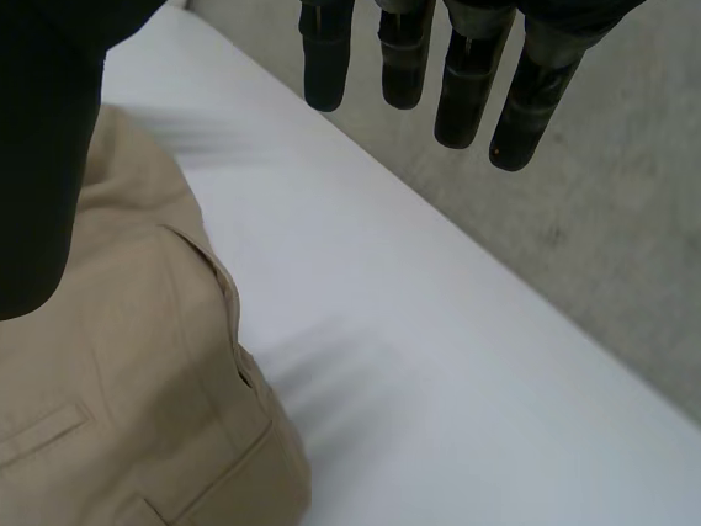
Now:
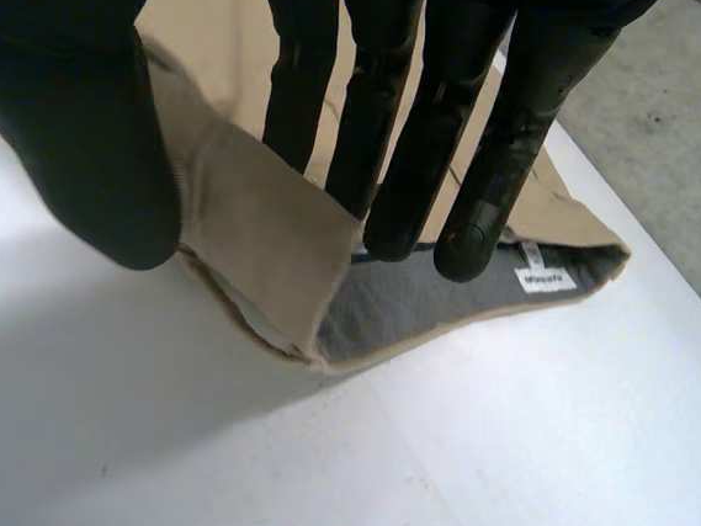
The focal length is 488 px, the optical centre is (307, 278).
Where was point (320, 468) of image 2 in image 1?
out of view
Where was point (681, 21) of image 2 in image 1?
[550, 155]
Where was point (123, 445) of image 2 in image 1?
out of view
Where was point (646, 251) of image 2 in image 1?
[579, 351]
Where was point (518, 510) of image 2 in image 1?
out of view
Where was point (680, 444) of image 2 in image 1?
out of view
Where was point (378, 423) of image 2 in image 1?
out of view
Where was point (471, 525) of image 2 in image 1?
out of view
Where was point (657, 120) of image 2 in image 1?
[557, 233]
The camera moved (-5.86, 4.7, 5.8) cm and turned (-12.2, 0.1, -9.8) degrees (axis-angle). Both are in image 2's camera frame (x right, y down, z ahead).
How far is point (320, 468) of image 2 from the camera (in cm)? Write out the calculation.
Match in image 1: out of view, so can't triangulate
Depth by eye: about 16.2 cm
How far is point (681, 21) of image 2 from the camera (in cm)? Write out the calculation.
Match in image 1: (550, 155)
Lens distortion: small
With the camera's turn undone = (550, 155) rotated by (12.2, -0.1, 9.8) degrees = (594, 85)
Shift in x = 594 - 681 = -87 px
Pixels from centre = 594 - 307 = 287 px
Depth = (focal length * move right - pixels from centre * move ahead) / shift = (488 * (-5.86) - 287 * 5.8) / (-87) = (-2859.68 - 1664.6) / (-87) = -4524.28 / (-87) = 52.0 cm
